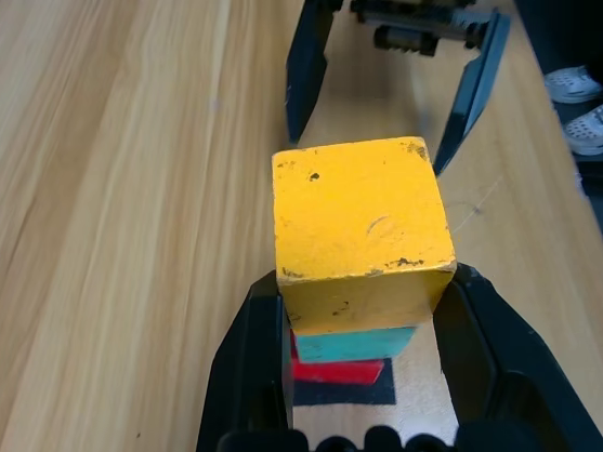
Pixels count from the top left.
What depth does the camera see the yellow block at?
(A) 105 mm
(B) 66 mm
(C) 168 mm
(D) 41 mm

(A)

I'm curious how wide the yellow block is.
(A) 89 mm
(B) 41 mm

(B)

